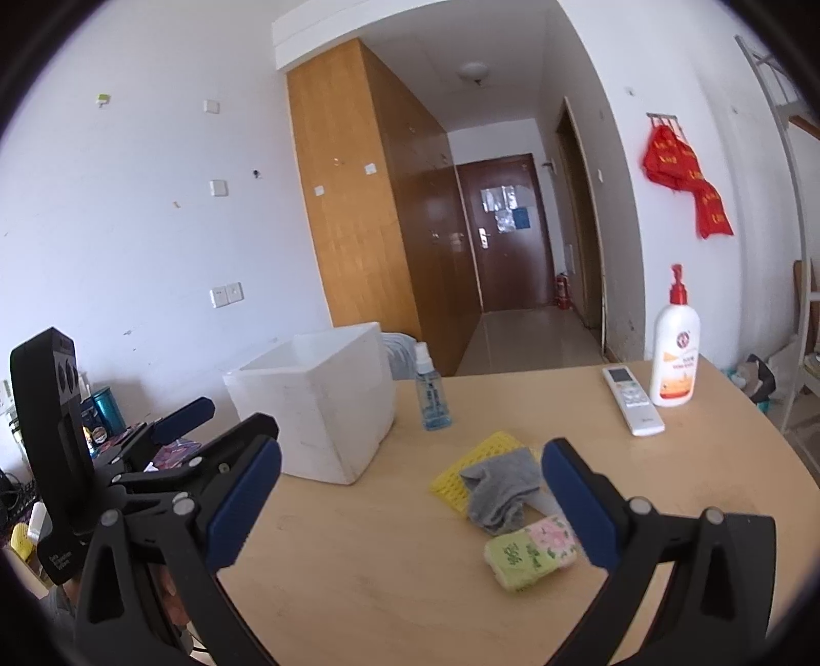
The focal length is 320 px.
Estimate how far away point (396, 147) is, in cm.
170.4
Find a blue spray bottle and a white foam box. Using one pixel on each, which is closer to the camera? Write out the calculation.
Blue spray bottle: pixel (428, 380), depth ~ 43.3 cm
White foam box: pixel (328, 392), depth ~ 33.3 cm
Comparison: 33.3 < 43.3
Closer to the camera: white foam box
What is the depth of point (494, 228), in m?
3.72
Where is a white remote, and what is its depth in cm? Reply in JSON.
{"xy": [641, 417], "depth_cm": 31.1}
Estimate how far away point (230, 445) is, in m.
0.12
